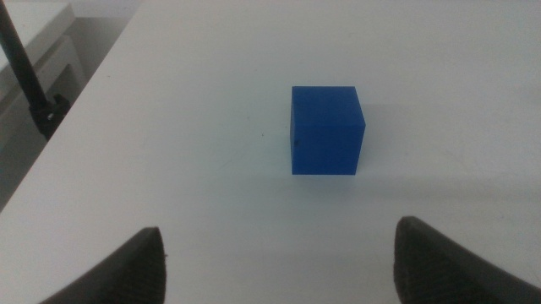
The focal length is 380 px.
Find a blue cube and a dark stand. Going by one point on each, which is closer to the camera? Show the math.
Blue cube: pixel (326, 129), depth ≈ 25.7 cm
Dark stand: pixel (30, 84), depth ≈ 43.3 cm
Depths: 25.7 < 43.3
Answer: blue cube
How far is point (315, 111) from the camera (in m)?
0.265
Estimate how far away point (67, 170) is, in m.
0.296
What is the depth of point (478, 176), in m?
0.285
